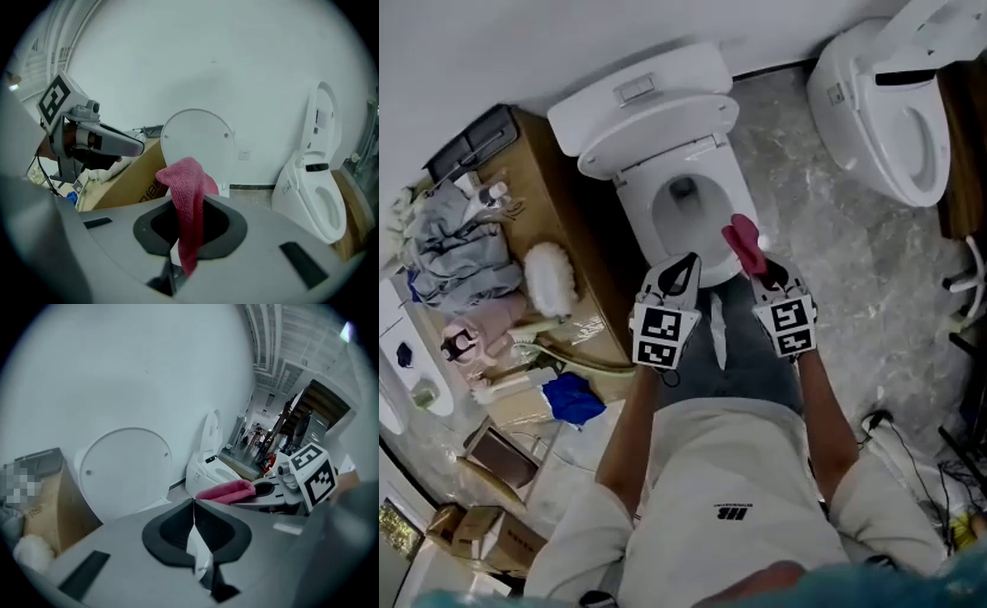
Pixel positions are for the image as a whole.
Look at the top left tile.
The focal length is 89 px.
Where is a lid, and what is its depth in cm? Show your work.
Location: (195, 143)
Edges: (162, 129), (233, 154)
Apparent span = √((233 − 162)² + (154 − 129)²) = 75 px
Actual span ≈ 34.4 cm
Depth = focal length × actual span / apparent span = 89 × 34.4 / 75 = 40.8 cm
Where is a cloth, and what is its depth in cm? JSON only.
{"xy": [188, 201], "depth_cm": 7.2}
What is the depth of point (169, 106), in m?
0.580
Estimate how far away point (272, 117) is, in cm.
43.5
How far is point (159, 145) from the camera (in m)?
0.609
